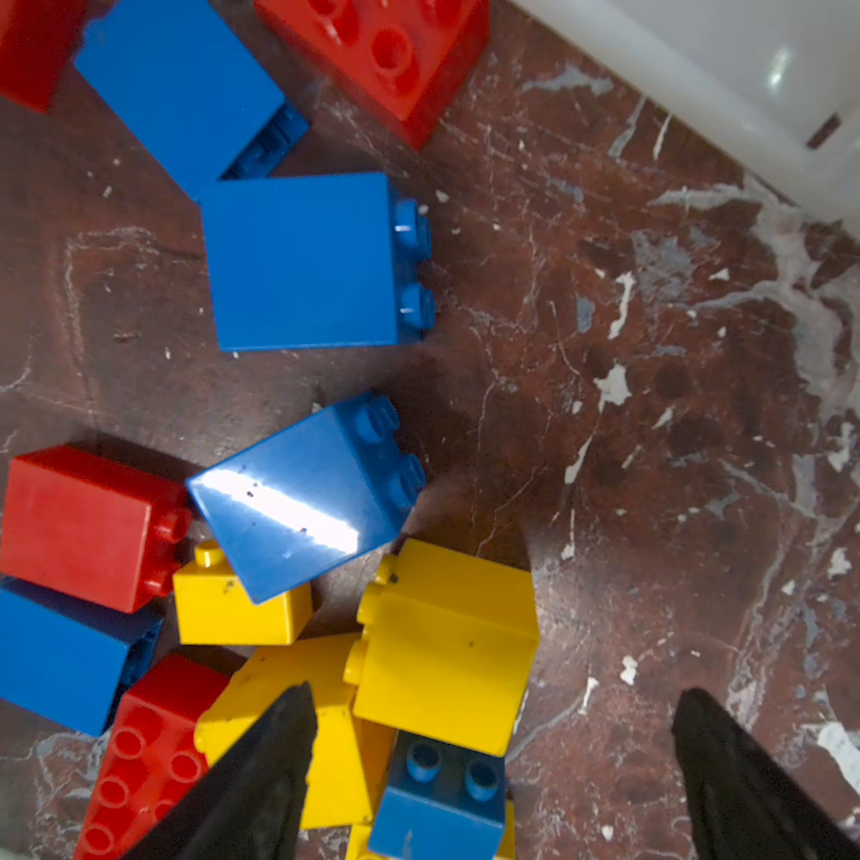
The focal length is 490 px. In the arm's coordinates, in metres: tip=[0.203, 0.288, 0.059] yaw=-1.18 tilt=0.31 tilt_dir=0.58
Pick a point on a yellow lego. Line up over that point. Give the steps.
Yellow lego: at (446, 641)
Spot straight below the gripper: (487, 644)
Gap right in the image: about -0.009 m
Gap up in the image: about 0.001 m
Image right, in the arm's axes = (cos(yaw), sin(yaw)) = (cos(-1.18), sin(-1.18)) = (0.381, -0.925)
Image up, in the arm's axes = (-sin(yaw), cos(yaw)) = (0.925, 0.381)
Move = gap right * image right + gap up * image up = -0.009 * (0.381, -0.925) + 0.001 * (0.925, 0.381) = (-0.003, 0.009) m
Goal = tip + move = (0.203, 0.288) + (-0.003, 0.009) = (0.200, 0.297) m
Length of the move = sqrt((-0.003)^2 + 0.009^2) = 0.009 m
Lined up already (within 0.02 m)? 0.009 < 0.02, so yes
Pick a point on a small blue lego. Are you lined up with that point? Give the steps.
Small blue lego: at (440, 795)
Spot straight below the gripper: (487, 644)
Gap right in the image: about -0.013 m
Gap up in the image: about -0.041 m
Image right, in the arm's axes = (cos(yaw), sin(yaw)) = (cos(-1.18), sin(-1.18)) = (0.381, -0.925)
Image up, in the arm's axes = (-sin(yaw), cos(yaw)) = (0.925, 0.381)
Move = gap right * image right + gap up * image up = -0.013 * (0.381, -0.925) + (-0.041) * (0.925, 0.381) = (-0.043, -0.004) m
Goal = tip + move = (0.203, 0.288) + (-0.043, -0.004) = (0.160, 0.284) m
Length of the move = sqrt((-0.043)^2 + (-0.004)^2) = 0.043 m
Lined up (within 0.02 m)? 0.043 >= 0.02, so no
